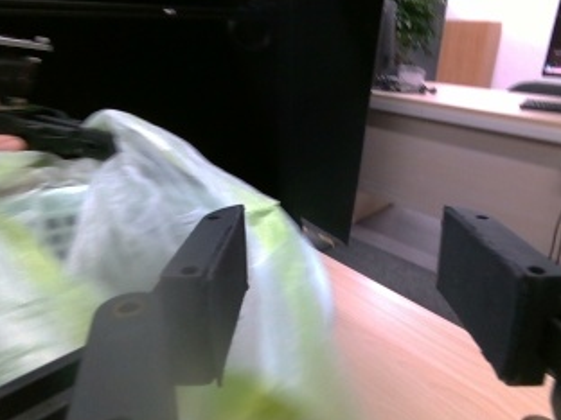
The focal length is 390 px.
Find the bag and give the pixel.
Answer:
(135, 210)

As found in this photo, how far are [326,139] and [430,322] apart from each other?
45.91 inches

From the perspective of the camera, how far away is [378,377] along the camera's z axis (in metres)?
0.44

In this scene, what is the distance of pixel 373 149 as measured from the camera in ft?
6.06

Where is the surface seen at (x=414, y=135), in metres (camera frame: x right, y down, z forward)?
(0.583, -0.324, 1.656)

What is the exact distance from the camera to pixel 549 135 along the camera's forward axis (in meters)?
1.25

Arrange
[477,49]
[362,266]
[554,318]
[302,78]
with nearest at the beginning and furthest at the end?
[554,318], [302,78], [362,266], [477,49]

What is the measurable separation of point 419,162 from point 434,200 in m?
0.18

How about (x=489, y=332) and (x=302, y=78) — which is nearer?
(x=489, y=332)

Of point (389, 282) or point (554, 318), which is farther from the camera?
point (389, 282)

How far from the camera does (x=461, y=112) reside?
1.47 metres

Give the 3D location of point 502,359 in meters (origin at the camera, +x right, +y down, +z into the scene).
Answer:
(0.042, 0.029, 0.071)

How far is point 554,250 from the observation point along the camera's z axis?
1.32 meters

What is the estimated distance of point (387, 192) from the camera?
187.1cm

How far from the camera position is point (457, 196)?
5.221ft

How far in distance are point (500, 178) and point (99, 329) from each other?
1.62 metres

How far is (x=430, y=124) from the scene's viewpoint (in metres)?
1.58

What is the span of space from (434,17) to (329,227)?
3.82 meters
